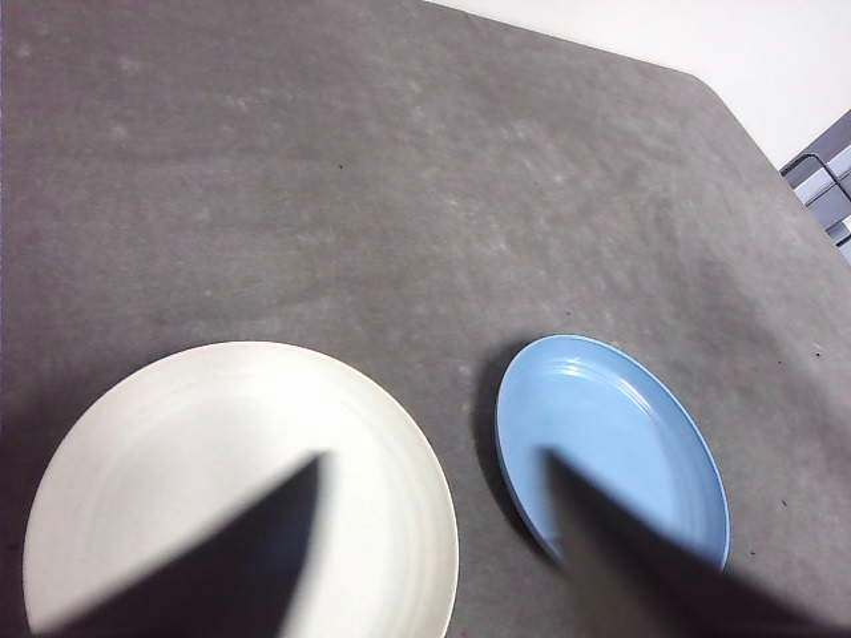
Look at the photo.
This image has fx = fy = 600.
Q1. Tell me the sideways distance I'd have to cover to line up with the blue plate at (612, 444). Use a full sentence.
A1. The lateral move that lines the hand up with the blue plate at (612, 444) is 13.4 centimetres to the right.

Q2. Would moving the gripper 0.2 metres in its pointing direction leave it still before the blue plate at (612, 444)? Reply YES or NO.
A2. YES

